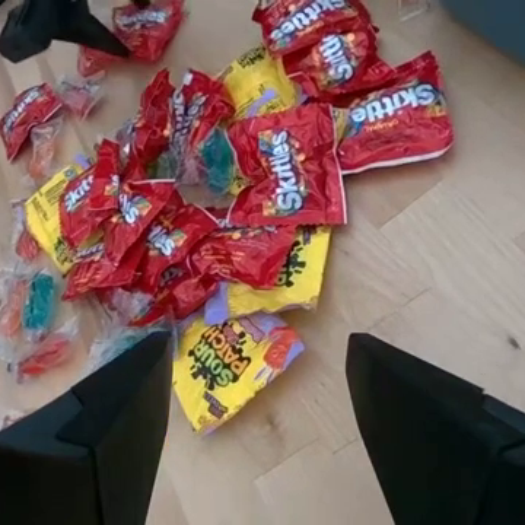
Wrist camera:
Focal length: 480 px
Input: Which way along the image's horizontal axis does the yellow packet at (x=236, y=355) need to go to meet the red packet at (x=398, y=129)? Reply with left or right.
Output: right
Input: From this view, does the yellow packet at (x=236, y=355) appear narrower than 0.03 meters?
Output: nope
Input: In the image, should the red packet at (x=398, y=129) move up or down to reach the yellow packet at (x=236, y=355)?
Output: down
